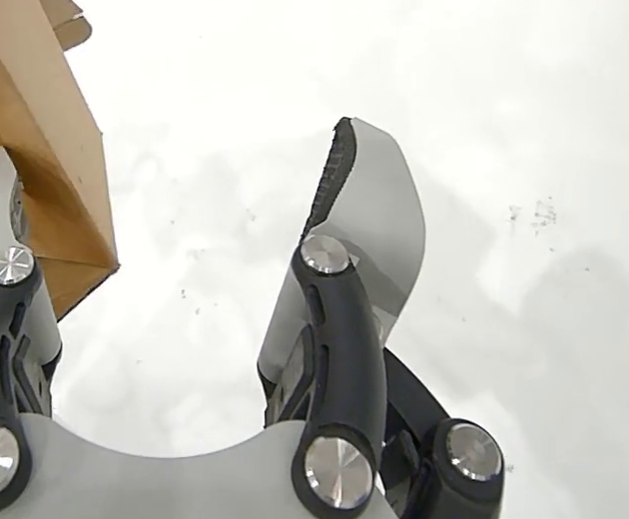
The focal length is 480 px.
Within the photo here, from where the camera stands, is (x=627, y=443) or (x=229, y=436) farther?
(x=229, y=436)

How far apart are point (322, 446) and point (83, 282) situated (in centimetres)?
10.7

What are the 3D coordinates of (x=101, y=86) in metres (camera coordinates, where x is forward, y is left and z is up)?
(0.510, 0.259, 0.196)

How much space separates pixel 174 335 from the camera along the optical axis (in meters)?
0.423

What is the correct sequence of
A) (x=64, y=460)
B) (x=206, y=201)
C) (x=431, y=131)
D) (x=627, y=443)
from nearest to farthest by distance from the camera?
(x=64, y=460)
(x=627, y=443)
(x=431, y=131)
(x=206, y=201)

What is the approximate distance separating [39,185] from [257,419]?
300 millimetres

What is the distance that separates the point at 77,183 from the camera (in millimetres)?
125

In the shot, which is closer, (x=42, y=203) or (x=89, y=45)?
(x=42, y=203)

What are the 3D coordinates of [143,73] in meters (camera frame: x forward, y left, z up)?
(0.482, 0.193, 0.197)

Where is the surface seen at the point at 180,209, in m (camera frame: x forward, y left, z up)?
(0.439, 0.132, 0.039)

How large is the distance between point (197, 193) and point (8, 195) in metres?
0.344

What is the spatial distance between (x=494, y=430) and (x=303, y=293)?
0.889ft

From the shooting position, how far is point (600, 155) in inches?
12.52

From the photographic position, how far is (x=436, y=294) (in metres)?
0.347

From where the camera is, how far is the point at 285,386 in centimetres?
9.5

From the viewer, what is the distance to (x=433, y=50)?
0.361 metres

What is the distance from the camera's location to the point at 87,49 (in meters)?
0.529

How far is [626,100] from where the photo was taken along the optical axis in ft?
1.033

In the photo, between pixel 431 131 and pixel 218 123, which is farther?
pixel 218 123

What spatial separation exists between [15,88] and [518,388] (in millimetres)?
310

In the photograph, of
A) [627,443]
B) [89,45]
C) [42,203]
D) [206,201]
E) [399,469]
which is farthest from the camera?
[89,45]

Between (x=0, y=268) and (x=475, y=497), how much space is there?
0.086 m

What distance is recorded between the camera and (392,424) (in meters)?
0.095
